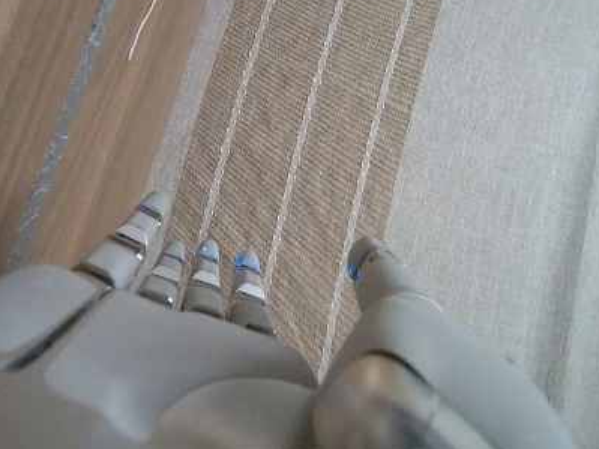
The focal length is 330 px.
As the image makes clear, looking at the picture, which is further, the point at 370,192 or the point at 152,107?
the point at 370,192

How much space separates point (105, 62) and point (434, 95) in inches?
19.94

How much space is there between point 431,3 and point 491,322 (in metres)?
0.475

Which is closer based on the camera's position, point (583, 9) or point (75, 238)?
point (75, 238)

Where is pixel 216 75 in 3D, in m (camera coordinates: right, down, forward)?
(-0.128, -0.209, 0.492)

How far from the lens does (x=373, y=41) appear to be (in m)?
0.570

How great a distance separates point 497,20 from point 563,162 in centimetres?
24.1

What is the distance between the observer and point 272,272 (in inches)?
18.90

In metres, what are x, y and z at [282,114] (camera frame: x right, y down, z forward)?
(-0.030, -0.154, 0.514)

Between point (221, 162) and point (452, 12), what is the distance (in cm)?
44.8

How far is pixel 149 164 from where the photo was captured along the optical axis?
43.5 cm

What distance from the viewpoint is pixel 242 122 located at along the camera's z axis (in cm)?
49.5

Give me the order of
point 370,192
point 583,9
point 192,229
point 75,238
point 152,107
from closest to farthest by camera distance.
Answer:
point 75,238 → point 152,107 → point 192,229 → point 370,192 → point 583,9

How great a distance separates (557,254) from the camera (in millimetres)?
620

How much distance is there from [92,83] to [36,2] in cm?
8.4

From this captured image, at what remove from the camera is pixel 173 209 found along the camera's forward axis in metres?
0.449

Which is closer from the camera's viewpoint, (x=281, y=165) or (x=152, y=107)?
(x=152, y=107)

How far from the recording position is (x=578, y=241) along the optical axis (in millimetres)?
634

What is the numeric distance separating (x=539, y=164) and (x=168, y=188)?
0.590 metres

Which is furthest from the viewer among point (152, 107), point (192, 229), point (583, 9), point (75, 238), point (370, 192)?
point (583, 9)

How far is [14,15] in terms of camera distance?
0.130m

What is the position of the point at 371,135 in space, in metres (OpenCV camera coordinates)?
(0.103, -0.126, 0.550)

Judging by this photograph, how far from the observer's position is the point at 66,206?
23.7cm
